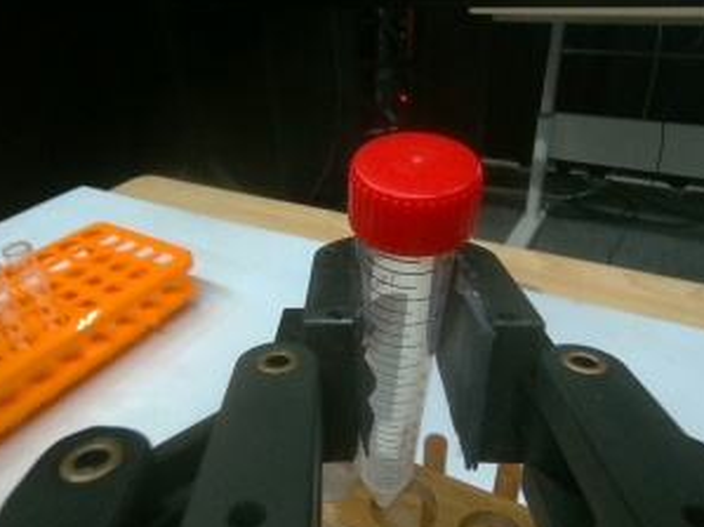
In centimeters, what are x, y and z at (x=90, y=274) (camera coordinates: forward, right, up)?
(38.1, -19.6, -0.8)

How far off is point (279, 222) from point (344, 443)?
0.51 meters

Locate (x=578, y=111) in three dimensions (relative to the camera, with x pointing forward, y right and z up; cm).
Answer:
(175.6, 78.1, 52.5)

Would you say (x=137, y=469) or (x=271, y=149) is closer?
(x=137, y=469)

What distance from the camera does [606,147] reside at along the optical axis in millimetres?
1545

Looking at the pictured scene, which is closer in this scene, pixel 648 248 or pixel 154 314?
pixel 154 314

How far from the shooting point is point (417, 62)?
6.793 ft

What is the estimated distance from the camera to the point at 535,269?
0.47 meters

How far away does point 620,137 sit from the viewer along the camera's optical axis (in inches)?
59.44

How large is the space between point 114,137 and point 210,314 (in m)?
1.26

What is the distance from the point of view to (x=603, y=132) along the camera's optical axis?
1529 millimetres

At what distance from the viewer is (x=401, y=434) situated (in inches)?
4.37

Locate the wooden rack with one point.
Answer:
(441,516)

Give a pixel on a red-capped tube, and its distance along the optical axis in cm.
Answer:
(415,196), 6.6 cm

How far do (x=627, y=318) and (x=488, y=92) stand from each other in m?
1.35

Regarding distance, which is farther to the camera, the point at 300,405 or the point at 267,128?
the point at 267,128

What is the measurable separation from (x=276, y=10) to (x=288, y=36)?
0.08 meters

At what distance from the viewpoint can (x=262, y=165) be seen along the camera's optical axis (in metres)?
1.69

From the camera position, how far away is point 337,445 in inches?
3.15
